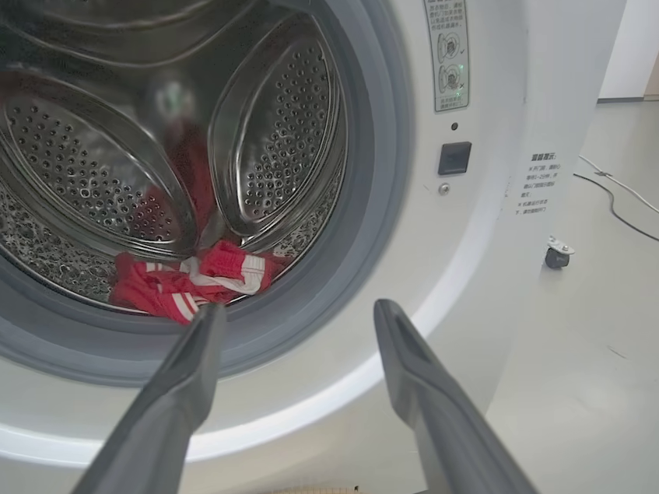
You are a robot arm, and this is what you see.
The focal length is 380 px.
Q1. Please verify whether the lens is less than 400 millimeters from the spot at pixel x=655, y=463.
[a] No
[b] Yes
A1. [a]

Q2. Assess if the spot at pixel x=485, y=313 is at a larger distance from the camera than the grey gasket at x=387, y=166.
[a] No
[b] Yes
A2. [b]

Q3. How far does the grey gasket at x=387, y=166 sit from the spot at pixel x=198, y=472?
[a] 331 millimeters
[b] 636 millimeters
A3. [a]

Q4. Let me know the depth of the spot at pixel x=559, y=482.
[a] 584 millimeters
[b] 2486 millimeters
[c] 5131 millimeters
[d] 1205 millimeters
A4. [a]

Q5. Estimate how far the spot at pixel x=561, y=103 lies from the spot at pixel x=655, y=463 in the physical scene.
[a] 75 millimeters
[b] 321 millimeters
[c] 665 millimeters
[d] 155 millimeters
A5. [c]

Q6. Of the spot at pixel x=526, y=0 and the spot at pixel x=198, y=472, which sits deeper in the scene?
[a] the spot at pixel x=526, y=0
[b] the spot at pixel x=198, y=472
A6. [b]

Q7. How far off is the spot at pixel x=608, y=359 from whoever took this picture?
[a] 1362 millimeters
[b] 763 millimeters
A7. [b]

